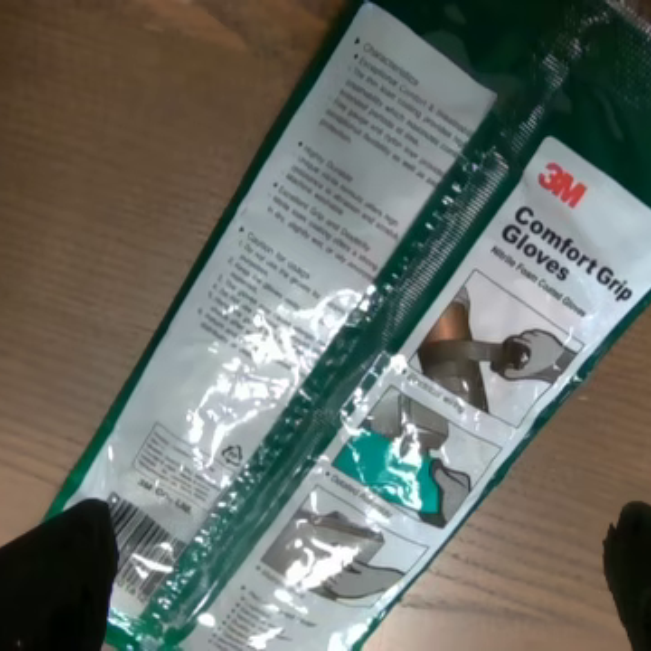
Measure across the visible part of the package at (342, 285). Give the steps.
Real size ≈ 13.0 cm
Edge pixels: (237, 194), (524, 443)
Size in pixels = √((524 − 237)² + (443 − 194)²) = 380 px
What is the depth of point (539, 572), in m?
0.238
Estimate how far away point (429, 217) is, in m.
0.184
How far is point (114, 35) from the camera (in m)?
0.187
